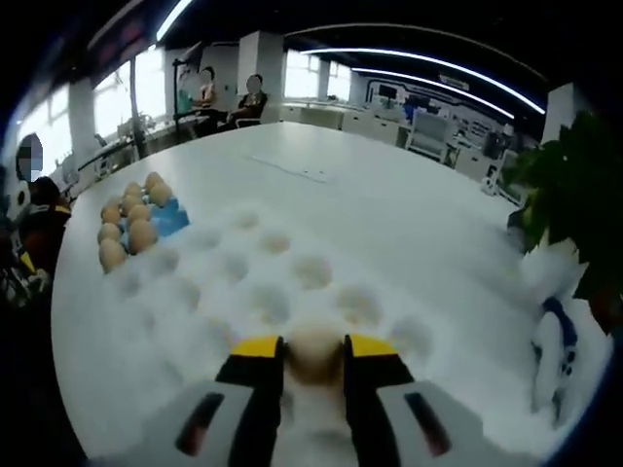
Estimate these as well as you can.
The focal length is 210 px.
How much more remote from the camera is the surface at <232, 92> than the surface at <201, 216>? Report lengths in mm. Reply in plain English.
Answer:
Close to 3303 millimetres.
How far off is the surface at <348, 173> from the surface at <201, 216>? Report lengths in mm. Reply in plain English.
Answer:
approx 332 millimetres
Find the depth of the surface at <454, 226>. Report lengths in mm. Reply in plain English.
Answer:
Roughly 326 millimetres.
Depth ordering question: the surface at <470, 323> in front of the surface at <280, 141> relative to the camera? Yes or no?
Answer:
yes
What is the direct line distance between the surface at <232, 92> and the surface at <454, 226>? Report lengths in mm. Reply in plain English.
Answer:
I'd say 5230 millimetres.
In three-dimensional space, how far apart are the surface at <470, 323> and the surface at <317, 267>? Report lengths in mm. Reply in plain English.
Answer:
My estimate is 192 millimetres.
